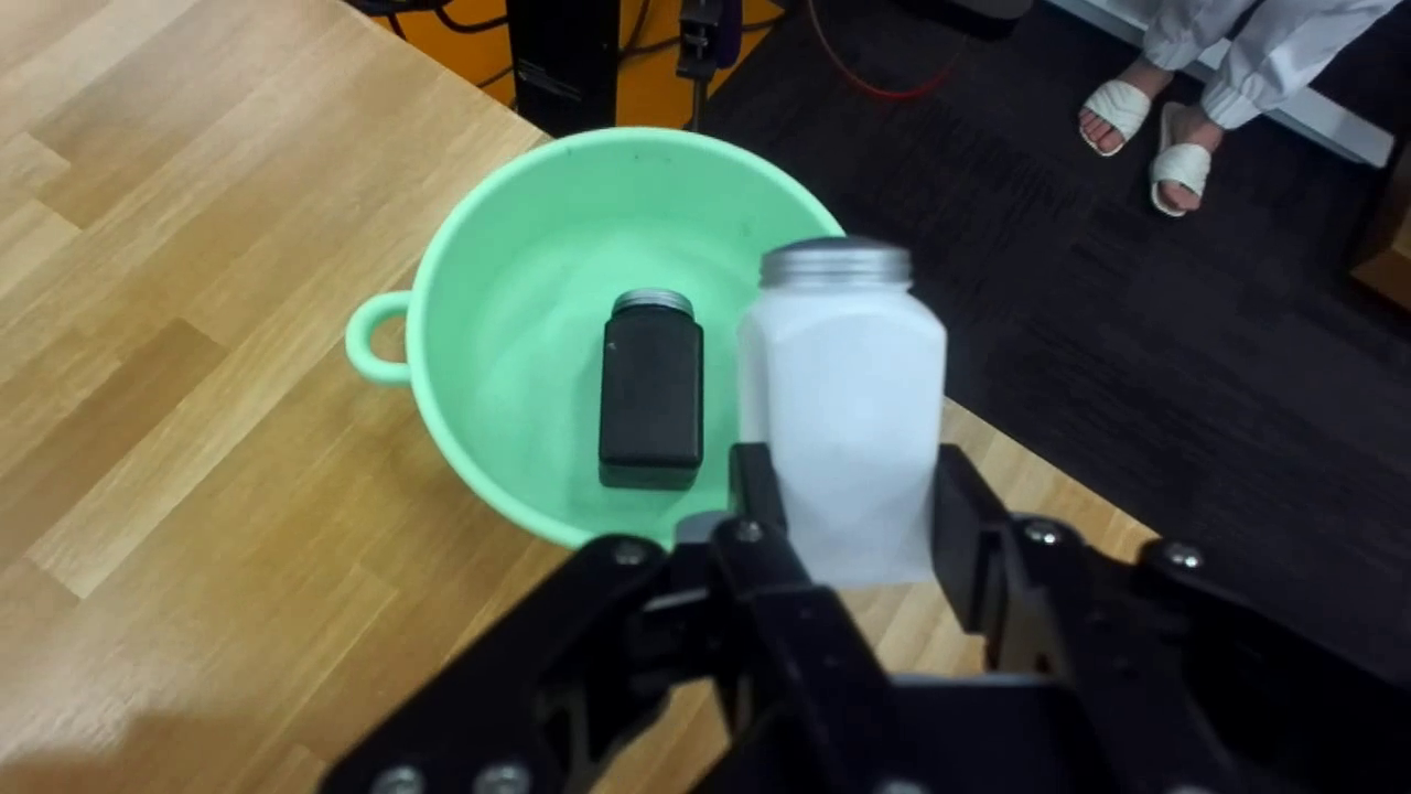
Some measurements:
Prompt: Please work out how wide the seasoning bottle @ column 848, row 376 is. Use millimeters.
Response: Approximately 40 millimetres.

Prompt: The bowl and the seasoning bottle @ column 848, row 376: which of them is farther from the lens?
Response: The bowl lies farther out.

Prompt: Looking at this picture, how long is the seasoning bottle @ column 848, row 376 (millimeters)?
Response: It's 70 millimetres long.

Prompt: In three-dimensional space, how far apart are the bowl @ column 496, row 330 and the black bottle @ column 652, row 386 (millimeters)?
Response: approx 76 millimetres

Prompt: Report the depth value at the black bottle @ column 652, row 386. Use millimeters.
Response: About 276 millimetres.

